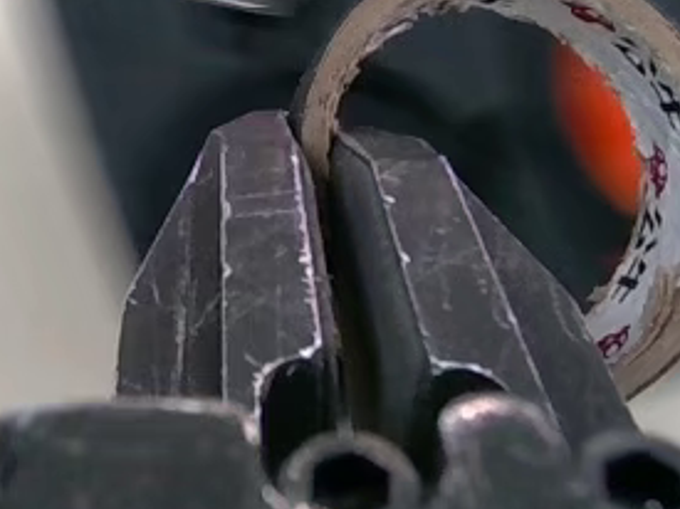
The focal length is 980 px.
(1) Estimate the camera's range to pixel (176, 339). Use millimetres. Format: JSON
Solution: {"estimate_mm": 67}
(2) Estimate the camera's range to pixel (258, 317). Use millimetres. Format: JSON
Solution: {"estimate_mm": 67}
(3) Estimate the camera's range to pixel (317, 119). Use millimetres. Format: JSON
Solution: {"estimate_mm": 93}
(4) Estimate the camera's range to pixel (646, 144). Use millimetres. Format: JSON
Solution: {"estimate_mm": 118}
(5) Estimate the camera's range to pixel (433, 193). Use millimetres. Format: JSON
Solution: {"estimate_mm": 79}
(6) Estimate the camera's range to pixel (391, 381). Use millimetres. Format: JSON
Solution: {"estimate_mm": 69}
